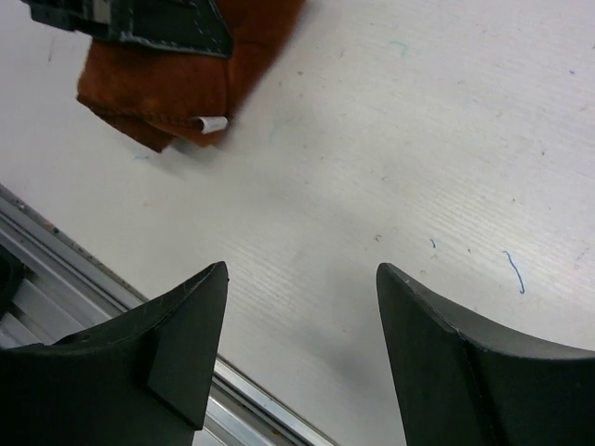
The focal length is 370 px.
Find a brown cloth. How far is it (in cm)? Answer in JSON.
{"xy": [147, 92], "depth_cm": 19.8}
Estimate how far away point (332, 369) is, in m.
0.215
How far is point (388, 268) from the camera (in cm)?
14.1
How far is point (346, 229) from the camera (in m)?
0.224
